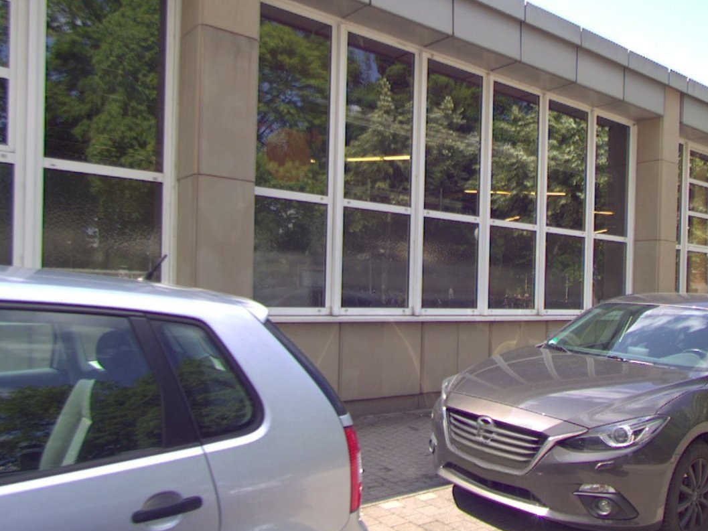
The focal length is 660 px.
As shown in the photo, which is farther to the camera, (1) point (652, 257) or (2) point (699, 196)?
(2) point (699, 196)

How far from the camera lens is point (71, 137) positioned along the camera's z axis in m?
22.2

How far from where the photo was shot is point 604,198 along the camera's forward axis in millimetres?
12207

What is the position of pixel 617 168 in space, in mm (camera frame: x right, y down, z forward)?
(4487, -1587, 11085)

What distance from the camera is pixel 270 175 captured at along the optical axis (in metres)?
11.5

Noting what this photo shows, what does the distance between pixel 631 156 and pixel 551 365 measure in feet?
24.6

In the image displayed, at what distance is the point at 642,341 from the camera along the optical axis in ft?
19.3

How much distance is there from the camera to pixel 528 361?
450 centimetres

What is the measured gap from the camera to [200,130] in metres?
5.86

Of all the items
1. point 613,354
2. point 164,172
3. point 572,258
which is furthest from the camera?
point 572,258

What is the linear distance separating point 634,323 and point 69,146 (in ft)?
70.8

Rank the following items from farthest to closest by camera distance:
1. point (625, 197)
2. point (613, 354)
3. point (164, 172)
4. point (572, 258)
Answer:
point (625, 197), point (572, 258), point (164, 172), point (613, 354)

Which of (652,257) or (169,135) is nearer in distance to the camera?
(169,135)

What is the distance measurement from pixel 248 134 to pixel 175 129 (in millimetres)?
678

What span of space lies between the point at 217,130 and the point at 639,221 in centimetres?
751

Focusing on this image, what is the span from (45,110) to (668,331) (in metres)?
5.56

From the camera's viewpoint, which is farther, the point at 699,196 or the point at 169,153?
the point at 699,196

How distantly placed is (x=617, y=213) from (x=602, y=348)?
22.5ft

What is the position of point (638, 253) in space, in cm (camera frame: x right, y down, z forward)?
(467, -19, 1061)

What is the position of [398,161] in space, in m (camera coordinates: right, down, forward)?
(1.78, -3.83, 25.64)

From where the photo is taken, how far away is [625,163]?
10965 millimetres

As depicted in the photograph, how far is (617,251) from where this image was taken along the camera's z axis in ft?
35.4

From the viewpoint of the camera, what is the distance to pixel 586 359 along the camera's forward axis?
14.3 ft
